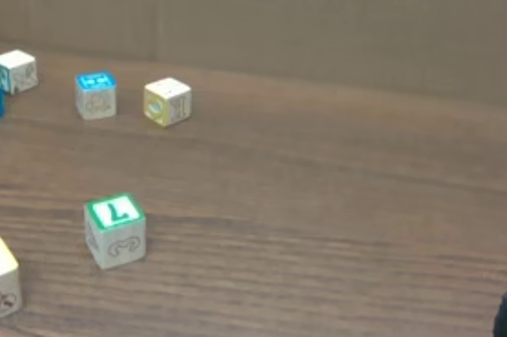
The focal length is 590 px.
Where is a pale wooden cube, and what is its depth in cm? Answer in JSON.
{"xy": [166, 93], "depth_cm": 51.0}
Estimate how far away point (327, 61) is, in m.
0.615
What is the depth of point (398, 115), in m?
0.568
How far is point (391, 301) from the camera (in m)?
0.349
